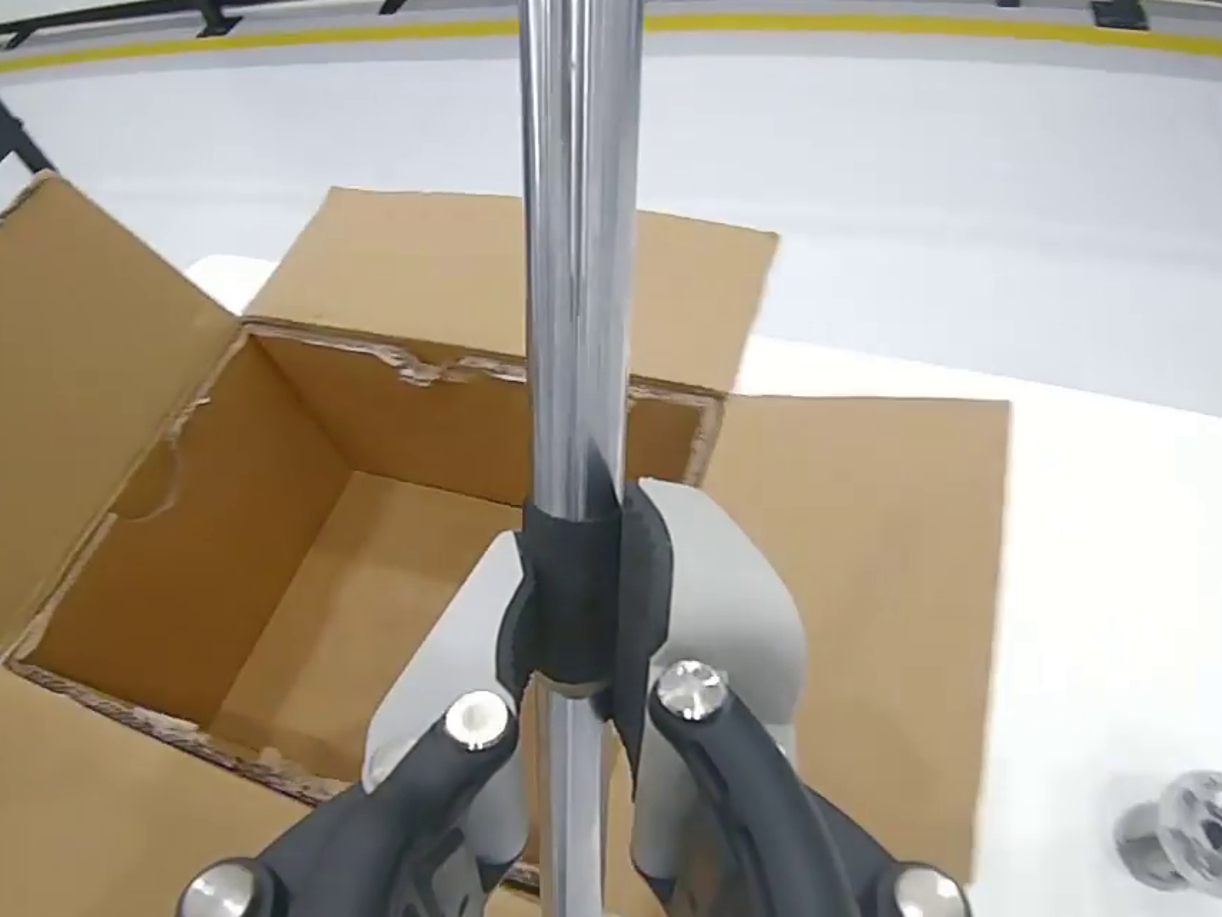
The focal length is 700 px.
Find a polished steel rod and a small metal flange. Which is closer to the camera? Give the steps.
Polished steel rod: pixel (575, 179), depth ~ 9.6 cm
Small metal flange: pixel (1202, 834), depth ~ 31.2 cm
Compare the depths: 9.6 < 31.2
Closer to the camera: polished steel rod
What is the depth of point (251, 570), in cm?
47.2
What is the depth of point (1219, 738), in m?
0.38
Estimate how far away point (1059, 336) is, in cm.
127.0
